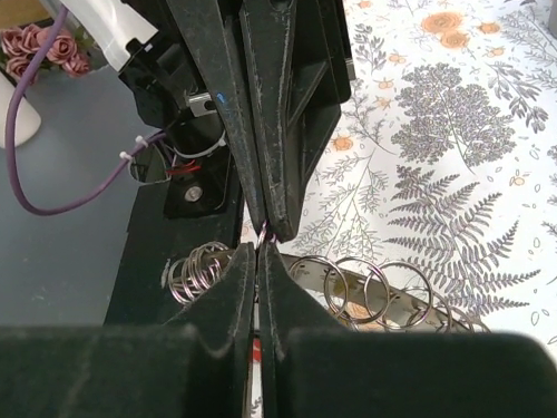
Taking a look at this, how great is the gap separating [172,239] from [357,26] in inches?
14.22

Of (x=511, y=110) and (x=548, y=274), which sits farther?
(x=511, y=110)

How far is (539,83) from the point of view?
1.374 ft

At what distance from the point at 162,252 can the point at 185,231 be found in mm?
31

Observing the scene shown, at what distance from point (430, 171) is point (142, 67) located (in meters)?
0.269

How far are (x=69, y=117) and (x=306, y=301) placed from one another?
0.655 metres

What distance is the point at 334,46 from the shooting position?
0.594ft

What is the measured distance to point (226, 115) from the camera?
14.6cm

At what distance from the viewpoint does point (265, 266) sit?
0.384 ft

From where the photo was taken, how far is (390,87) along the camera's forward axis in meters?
0.473

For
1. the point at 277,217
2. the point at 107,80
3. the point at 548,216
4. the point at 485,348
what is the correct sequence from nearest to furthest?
the point at 485,348, the point at 277,217, the point at 548,216, the point at 107,80

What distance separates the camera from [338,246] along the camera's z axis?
375 millimetres

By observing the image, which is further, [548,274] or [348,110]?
[348,110]

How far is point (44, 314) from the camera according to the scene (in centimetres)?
42.4

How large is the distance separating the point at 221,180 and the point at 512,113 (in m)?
0.286

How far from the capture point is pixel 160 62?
1.228 ft

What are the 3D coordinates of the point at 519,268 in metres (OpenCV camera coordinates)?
(0.174, 0.042, 0.321)

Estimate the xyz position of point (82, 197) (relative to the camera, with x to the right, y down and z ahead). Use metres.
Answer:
(-0.236, -0.013, 0.517)

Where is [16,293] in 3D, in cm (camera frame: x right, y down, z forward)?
(-27.8, 9.0, 45.3)

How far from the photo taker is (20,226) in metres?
0.518

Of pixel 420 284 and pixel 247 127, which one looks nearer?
pixel 247 127

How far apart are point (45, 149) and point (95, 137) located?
3.38 inches

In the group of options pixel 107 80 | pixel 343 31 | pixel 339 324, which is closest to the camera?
pixel 339 324
